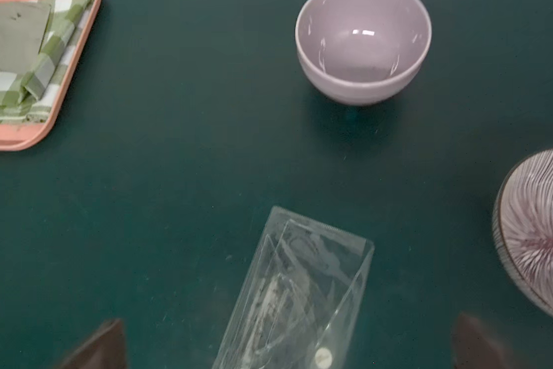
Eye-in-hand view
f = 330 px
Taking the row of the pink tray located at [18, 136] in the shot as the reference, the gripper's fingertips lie below it.
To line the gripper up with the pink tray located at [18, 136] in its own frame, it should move 28.5 cm to the left and 6.0 cm down.
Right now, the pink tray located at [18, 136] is 38.7 cm from the gripper tips.
